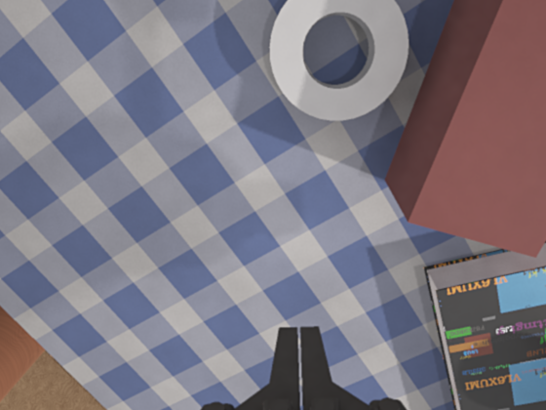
Compare the depth of the block at pixel (x=505, y=105) and the surface at (x=156, y=79). Which is farther?
=> surface at (x=156, y=79)
Please tell me the depth of the book at pixel (x=521, y=333) as seen from the camera. Use centimeters. Digits only.
=> 21.2
what is distance of the surface at (x=474, y=380) to the camera
Use centimeters. Digits only.
=> 22.7
I want to know how far the surface at (x=13, y=213) is from the book at pixel (x=521, y=333). Use centimeters. Digits only.
=> 29.8
Is the surface at (x=13, y=213) at less than 10 centimetres from the camera? Return a boolean.
=> False
Work out whether the surface at (x=133, y=254) or the surface at (x=122, y=397) is the more distant one.
=> surface at (x=122, y=397)
I need the actual distance from the block at pixel (x=505, y=105) to the surface at (x=156, y=79), not the on-screen one. Use centimeters. Digits only.
=> 16.0
From this vantage point, how far off is the surface at (x=19, y=300)? Use centimeters. Digits only.
=> 26.4
